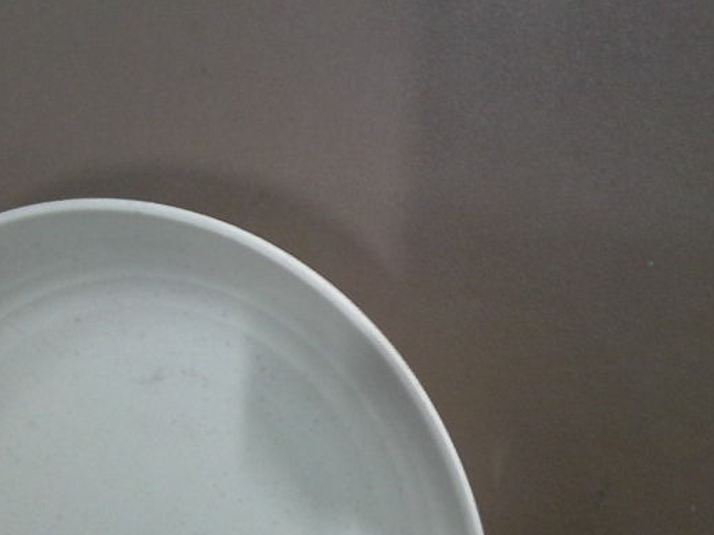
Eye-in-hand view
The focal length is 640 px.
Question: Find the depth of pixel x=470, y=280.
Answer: 16.7cm

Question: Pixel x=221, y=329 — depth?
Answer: 17.4cm

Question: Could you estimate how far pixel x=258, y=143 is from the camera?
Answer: 17.9cm

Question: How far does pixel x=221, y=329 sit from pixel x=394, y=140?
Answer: 6.9cm

